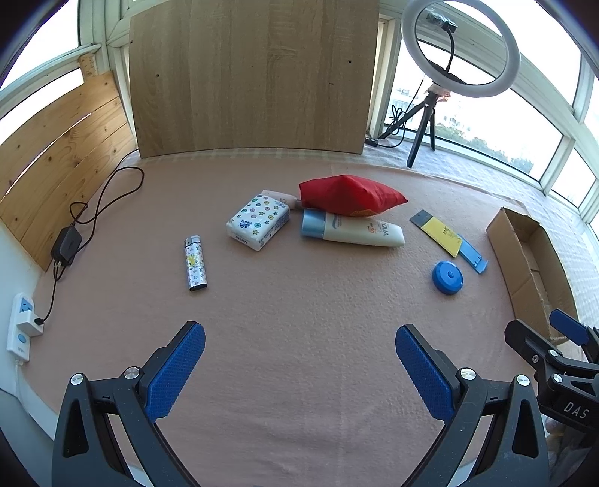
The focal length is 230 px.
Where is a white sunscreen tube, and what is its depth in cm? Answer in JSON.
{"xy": [319, 224], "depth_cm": 29.2}
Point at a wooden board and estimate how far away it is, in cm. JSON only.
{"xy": [223, 73], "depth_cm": 34.1}
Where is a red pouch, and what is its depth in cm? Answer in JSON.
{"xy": [348, 195], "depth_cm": 26.3}
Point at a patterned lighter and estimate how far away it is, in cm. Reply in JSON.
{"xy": [196, 272], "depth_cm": 26.0}
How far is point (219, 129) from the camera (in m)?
0.43
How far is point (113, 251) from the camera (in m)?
0.28
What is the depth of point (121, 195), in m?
0.36
